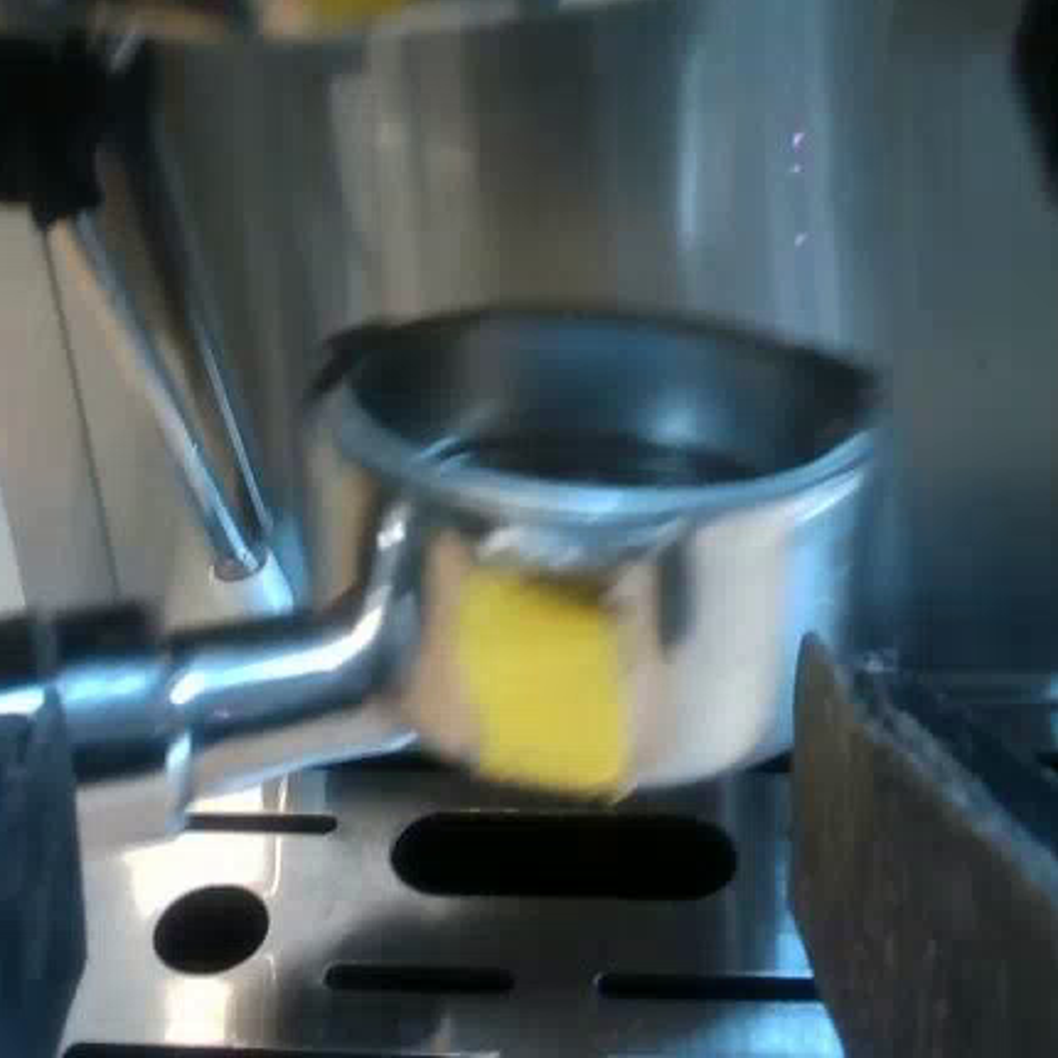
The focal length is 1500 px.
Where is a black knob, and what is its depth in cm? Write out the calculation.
Position in the image: (18, 119)
Endpoints: (17, 33), (17, 205)
Span in the image = 205 - 33 = 172 px
True span ~ 2.5 cm
Depth = focal length * true span / span in the image = 1500 * 2.5 / 172 = 21.8 cm
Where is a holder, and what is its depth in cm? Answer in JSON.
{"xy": [631, 544], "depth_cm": 14.2}
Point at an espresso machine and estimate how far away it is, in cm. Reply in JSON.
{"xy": [778, 175], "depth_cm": 23.6}
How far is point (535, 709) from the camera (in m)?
0.151
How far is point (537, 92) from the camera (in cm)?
23.5
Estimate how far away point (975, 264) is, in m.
0.239
